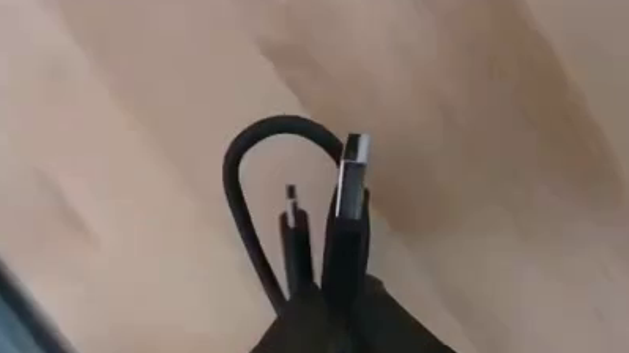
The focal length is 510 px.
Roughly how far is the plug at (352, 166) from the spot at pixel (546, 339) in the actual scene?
0.064 meters.
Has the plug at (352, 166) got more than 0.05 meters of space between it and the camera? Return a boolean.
True
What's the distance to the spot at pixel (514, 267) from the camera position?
0.117 meters.
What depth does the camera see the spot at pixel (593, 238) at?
0.109 meters.
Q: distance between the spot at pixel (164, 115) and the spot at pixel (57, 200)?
0.061 meters.
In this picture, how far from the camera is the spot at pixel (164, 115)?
0.142 meters.
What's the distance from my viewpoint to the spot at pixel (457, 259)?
0.122 meters.
